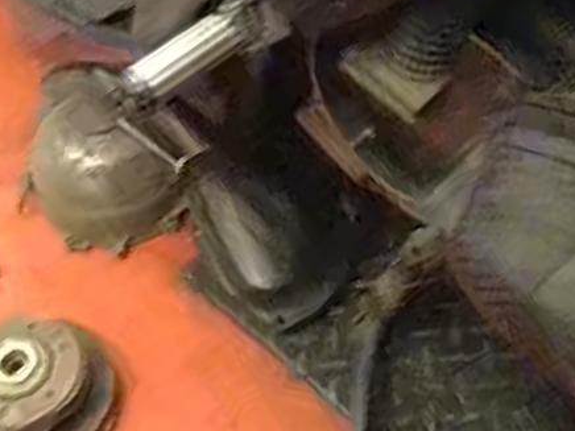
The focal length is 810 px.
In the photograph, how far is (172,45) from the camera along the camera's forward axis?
1.463ft

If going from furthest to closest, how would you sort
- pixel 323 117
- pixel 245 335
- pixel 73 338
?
pixel 245 335 → pixel 73 338 → pixel 323 117

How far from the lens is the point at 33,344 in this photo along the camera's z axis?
2.397 ft

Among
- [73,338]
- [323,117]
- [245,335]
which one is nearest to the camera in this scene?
[323,117]

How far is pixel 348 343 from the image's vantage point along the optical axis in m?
0.80

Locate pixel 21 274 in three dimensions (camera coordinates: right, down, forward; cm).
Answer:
(-28.6, 6.4, 87.3)

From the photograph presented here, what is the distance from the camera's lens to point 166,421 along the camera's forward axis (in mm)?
775

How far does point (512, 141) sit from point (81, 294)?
590 millimetres

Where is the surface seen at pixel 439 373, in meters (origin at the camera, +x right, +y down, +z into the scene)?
(0.149, 0.155, 0.789)

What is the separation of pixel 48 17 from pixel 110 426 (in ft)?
1.23

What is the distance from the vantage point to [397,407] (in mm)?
770

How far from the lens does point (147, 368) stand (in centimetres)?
81.1

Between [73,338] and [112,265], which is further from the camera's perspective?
[112,265]

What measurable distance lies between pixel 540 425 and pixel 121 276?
452 millimetres

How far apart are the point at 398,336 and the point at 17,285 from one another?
0.41 metres

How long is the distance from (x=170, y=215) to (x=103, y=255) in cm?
8.5

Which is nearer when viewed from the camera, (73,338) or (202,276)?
(73,338)

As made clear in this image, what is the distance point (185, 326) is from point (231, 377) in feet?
0.26

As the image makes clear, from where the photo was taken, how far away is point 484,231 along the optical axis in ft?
1.27

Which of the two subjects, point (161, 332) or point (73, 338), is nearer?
point (73, 338)

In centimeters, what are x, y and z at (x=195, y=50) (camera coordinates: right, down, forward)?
(-5.0, -9.0, 44.7)

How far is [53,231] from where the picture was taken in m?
0.89

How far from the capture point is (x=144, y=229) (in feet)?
2.90
